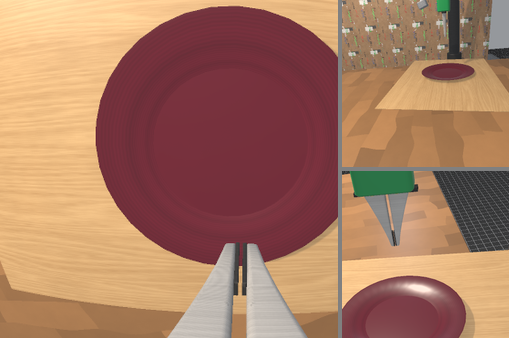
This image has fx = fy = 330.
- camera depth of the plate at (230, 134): 11 inches
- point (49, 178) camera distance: 13 inches
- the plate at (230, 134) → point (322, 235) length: 5 inches
